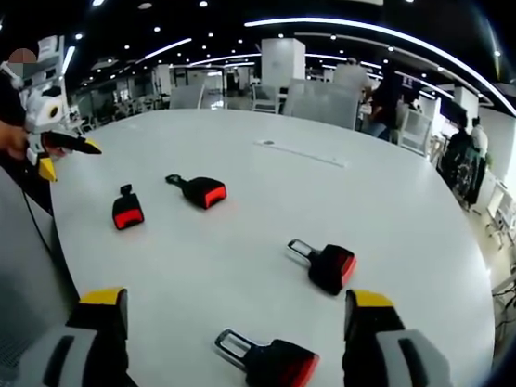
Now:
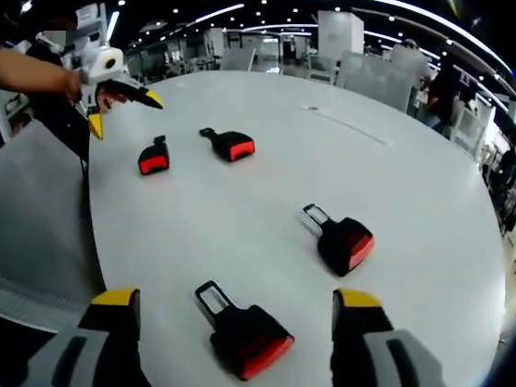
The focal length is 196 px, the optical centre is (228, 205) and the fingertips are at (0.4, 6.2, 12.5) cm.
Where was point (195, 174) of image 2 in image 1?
[172, 224]
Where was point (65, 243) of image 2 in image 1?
[48, 305]
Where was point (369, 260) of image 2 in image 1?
[354, 277]
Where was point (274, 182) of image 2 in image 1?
[252, 223]
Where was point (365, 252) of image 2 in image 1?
[350, 271]
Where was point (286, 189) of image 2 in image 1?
[264, 227]
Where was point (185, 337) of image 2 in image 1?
[215, 385]
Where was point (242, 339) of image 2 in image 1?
[278, 370]
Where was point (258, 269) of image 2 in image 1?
[264, 307]
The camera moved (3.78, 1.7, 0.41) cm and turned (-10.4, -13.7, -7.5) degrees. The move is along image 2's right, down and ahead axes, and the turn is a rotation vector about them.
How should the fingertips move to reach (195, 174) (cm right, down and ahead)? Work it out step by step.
Match in image 1: (172, 224)
Lens distortion: small
Corrected for the turn = (172, 224) rotated by (10.4, 13.7, 7.5) degrees = (221, 184)
Parallax in x = 221 - 195 = 26 px
Pixels from centre = 221 - 228 = -7 px
Depth = (focal length · move right - pixels from centre · move ahead) / parallax = (196 · 3.78 - (-7) · 0.41) / 26 = (740.88 - (-2.87)) / 26 = 743.75 / 26 = 28.6 cm
Right of the camera ≈ -4.9 cm
Down from the camera ≈ -4.7 cm
Offset = (right, down, depth) - fingertips = (-4.9, -4.7, 28.6) - (0.4, 6.2, 12.5) = (-5.3, -10.9, 16.1) cm
Would the fingertips close on that exact spot? no
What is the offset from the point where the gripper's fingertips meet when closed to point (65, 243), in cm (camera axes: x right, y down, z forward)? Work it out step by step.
Match in image 1: (48, 305)
Lens distortion: too large to triangulate
Estimated depth ≈ 18.5 cm
Right of the camera ≈ -21.2 cm
Down from the camera ≈ 5.0 cm
Offset = (right, down, depth) - fingertips = (-21.2, 5.0, 18.5) - (0.4, 6.2, 12.5) = (-21.6, -1.2, 6.0) cm
Would the fingertips close on that exact spot? no
